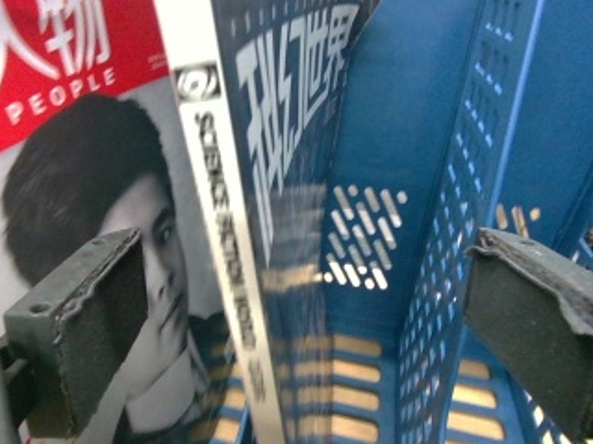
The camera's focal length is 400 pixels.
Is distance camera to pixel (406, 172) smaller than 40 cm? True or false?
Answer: true
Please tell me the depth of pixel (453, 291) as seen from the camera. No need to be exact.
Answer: Its depth is about 0.19 m.
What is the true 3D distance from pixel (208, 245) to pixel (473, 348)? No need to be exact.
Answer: I'd say 0.22 m.
